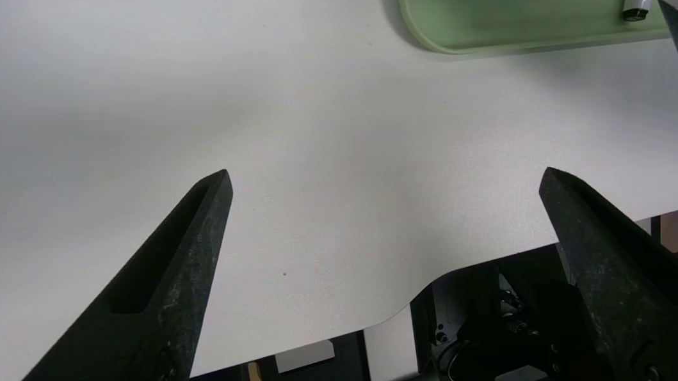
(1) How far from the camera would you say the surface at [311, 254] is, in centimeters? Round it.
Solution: 26 centimeters
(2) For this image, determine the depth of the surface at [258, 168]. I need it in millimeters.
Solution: 240 millimeters
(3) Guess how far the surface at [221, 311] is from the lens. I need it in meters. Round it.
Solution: 0.25 meters
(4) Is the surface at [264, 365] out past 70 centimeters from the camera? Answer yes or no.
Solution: no
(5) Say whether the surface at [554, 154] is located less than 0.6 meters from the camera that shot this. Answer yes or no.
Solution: yes
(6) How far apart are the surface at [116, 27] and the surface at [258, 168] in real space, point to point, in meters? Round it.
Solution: 0.10 meters
